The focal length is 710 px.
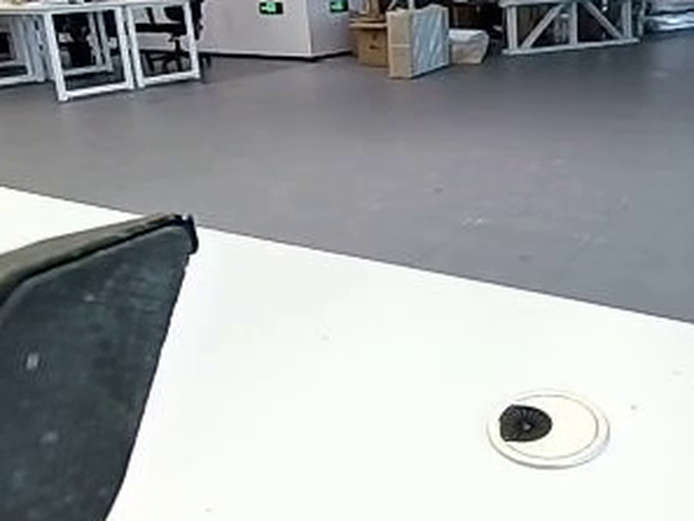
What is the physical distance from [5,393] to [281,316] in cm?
39.7

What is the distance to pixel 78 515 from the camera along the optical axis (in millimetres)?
83

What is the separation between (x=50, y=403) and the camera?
0.261 ft

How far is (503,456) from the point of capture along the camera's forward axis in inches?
12.99

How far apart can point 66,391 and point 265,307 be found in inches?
16.07

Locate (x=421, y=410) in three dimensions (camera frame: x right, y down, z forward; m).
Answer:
(0.039, 0.075, 0.366)

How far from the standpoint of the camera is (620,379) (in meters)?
0.37

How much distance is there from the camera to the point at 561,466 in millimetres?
319

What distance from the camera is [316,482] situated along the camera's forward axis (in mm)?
329

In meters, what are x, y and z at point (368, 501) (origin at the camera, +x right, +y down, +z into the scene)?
(0.010, 0.101, 0.314)

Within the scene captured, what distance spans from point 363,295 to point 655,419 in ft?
0.69

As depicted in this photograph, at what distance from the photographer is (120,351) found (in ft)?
0.29

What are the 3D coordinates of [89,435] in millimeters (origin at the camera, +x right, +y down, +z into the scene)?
(-27, 18, 85)

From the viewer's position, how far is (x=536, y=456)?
0.33 meters

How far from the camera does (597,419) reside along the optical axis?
34.1cm
